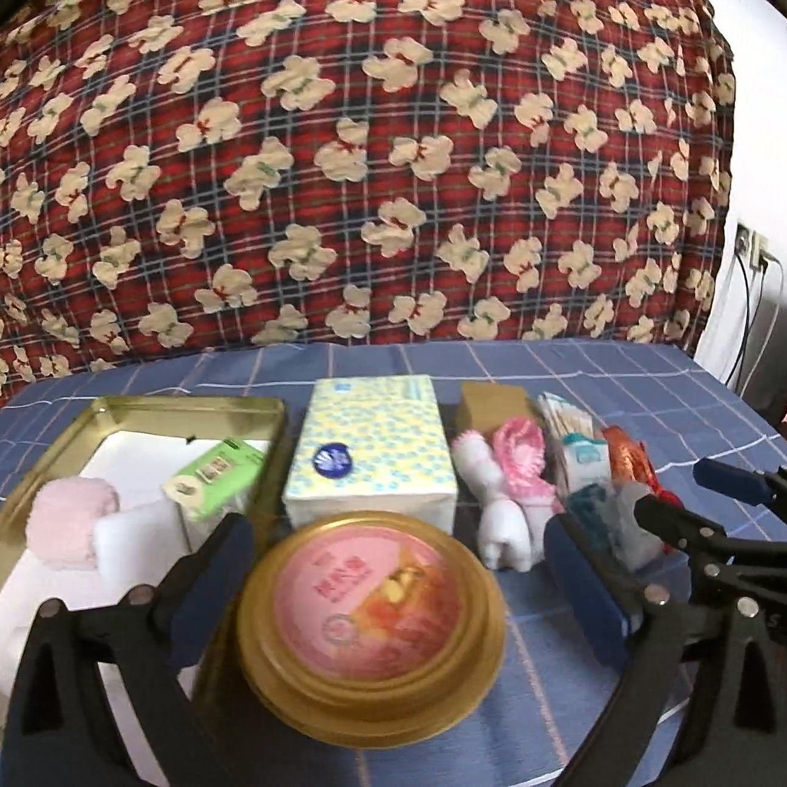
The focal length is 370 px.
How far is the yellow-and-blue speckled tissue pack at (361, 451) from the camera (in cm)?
21.5
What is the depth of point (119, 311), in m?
0.37
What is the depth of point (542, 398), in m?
0.27
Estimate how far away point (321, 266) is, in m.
0.41
